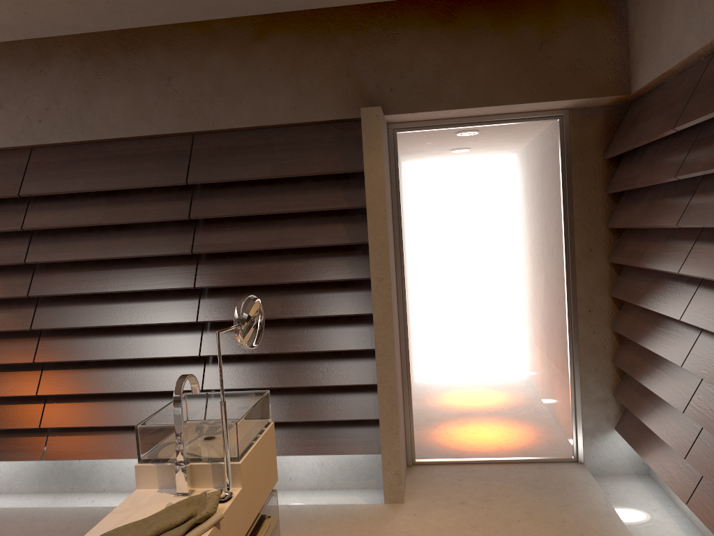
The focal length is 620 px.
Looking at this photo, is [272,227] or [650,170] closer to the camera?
[650,170]

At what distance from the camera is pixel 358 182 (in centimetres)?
332

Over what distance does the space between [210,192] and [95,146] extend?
0.76m

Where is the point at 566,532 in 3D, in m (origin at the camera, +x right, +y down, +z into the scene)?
(0.93, 1.18, 2.76)

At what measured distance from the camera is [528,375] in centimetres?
356

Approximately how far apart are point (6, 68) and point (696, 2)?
11.4 feet

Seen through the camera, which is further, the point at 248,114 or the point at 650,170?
the point at 248,114

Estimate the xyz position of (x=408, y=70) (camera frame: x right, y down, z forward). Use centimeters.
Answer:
(27, -104, 326)

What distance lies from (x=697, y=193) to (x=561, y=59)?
1124 millimetres

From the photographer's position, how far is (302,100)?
333 cm

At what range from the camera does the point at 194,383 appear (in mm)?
2042

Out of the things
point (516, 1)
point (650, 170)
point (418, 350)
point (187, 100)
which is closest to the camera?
point (650, 170)

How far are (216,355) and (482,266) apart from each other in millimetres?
1578

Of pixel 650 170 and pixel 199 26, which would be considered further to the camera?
pixel 199 26

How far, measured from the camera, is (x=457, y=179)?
354 cm

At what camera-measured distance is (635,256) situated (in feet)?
9.95

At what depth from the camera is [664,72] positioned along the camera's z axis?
2.71 metres

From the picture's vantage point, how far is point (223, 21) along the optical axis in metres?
3.36

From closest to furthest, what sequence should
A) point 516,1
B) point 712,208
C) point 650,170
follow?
point 712,208 < point 650,170 < point 516,1

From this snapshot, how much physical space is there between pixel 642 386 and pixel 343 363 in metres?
1.56

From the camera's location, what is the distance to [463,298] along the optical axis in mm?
3576

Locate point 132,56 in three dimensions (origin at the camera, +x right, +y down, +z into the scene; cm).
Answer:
(-125, -117, 343)

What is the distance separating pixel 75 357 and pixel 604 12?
3387mm
